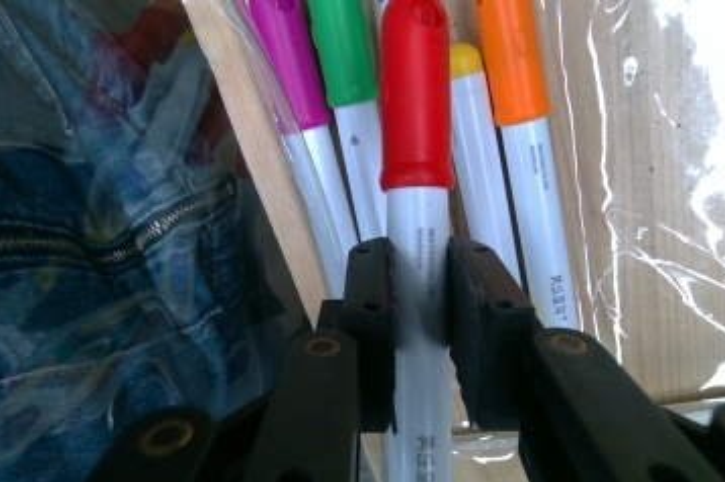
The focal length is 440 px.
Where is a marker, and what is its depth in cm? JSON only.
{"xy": [515, 31], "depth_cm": 12.7}
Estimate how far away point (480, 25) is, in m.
0.132
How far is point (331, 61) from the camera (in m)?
0.137
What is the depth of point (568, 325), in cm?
15.7
